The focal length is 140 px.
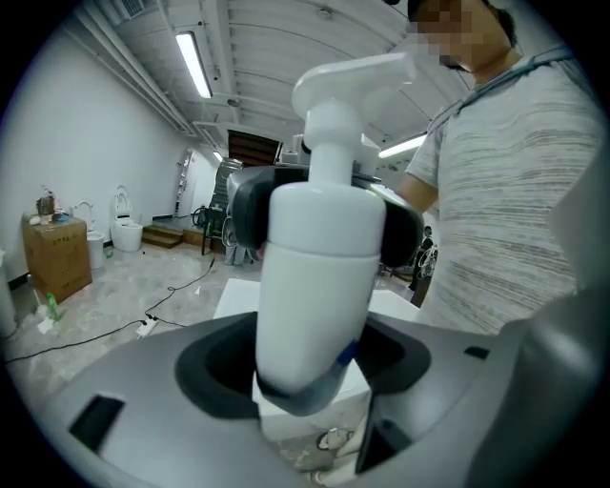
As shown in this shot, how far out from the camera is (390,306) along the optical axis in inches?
40.82

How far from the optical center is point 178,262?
1.789m

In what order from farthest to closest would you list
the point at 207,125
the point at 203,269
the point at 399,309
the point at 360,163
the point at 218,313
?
the point at 207,125
the point at 203,269
the point at 399,309
the point at 218,313
the point at 360,163

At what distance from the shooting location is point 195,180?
3832 millimetres

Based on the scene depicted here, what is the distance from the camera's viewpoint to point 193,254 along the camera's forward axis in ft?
7.393

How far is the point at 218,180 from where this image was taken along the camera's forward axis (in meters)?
2.772

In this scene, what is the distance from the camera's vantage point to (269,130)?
8.626ft

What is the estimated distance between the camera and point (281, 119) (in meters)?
2.336

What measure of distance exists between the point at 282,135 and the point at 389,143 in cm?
222.3

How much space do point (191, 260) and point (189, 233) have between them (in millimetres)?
964

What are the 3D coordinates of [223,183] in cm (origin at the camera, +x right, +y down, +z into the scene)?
(-181.3, -134.3, 280.8)

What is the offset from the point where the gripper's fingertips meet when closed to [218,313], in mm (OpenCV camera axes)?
(-398, 261, 446)

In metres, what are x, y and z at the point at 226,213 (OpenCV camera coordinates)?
(-1.445, -0.548, 2.419)

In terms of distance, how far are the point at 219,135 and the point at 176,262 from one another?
3360 mm

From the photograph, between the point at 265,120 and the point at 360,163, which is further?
the point at 265,120

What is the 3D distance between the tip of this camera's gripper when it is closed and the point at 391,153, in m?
2.948

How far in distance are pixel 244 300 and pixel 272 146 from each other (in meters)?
3.778

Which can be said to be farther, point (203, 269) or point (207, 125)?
point (207, 125)

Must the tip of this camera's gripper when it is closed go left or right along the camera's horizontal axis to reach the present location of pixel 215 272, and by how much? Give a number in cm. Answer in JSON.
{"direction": "left", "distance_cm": 134.9}

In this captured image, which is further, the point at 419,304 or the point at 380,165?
the point at 380,165

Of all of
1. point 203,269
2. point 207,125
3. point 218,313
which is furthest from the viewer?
point 207,125

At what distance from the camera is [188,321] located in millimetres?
958

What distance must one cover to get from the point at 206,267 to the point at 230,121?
3040 millimetres

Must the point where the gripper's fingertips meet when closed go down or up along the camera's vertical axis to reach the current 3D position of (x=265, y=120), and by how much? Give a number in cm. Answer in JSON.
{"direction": "up", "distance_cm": 265.7}

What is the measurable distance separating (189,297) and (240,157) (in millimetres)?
3621

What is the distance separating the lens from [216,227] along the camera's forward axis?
255.5cm

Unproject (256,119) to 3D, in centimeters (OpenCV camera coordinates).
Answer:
(-102.8, -265.3, 241.2)
